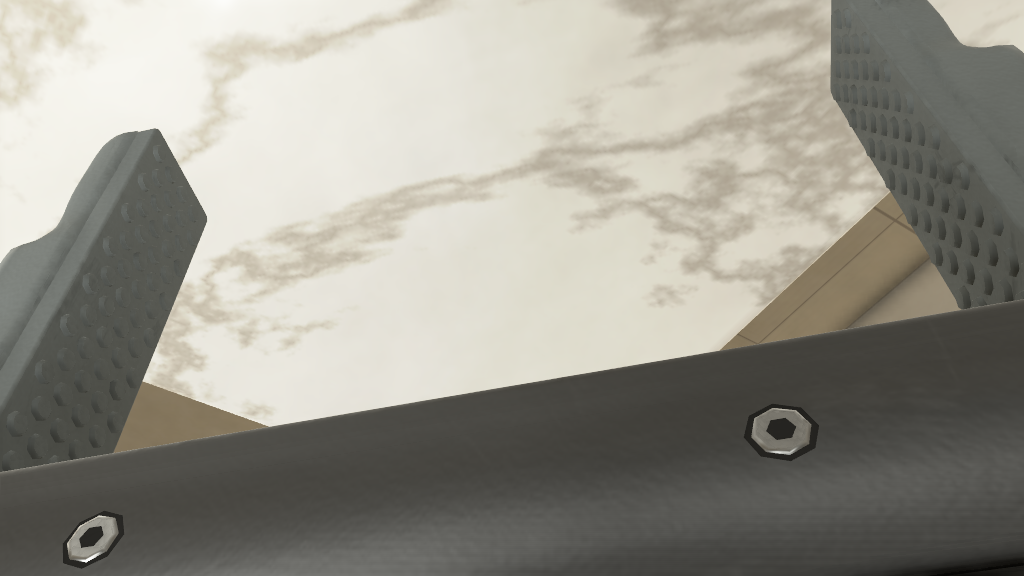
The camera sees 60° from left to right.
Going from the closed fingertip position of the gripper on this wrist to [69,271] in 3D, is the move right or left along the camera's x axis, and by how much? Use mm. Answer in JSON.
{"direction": "left", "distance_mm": 57}

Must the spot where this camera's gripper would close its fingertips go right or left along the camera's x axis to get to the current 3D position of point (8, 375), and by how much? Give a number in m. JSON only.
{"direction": "left", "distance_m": 0.057}

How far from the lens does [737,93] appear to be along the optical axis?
0.274 metres

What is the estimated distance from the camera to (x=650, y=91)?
0.895 ft

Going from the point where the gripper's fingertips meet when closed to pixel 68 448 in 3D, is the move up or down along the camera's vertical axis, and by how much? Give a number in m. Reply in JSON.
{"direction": "down", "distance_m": 0.050}

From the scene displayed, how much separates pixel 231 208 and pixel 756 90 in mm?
174

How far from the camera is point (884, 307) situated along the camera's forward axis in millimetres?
1420

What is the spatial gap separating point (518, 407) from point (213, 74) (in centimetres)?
23.0

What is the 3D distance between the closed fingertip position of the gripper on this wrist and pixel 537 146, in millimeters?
136

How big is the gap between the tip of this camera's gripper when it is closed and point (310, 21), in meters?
0.128

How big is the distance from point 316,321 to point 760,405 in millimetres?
284

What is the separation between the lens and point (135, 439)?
161.3cm

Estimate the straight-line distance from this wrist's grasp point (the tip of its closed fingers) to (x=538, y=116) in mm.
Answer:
130

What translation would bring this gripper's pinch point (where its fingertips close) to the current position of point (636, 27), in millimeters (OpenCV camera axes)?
(40, -46, 110)

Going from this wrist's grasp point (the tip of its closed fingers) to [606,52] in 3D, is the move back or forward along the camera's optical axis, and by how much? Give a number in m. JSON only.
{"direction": "forward", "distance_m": 0.114}

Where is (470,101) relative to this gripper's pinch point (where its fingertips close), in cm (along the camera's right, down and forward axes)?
(-0.9, -2.7, 12.4)

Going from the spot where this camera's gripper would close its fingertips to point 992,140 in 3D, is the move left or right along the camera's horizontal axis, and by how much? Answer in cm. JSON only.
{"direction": "right", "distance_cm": 5.6}

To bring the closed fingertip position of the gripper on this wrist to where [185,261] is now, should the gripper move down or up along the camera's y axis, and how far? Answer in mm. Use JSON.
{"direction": "down", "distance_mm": 26}

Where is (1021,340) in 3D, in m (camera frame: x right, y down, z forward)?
(0.035, 0.004, 0.061)

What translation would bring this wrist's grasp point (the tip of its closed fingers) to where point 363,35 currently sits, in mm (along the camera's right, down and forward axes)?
(-40, -43, 109)
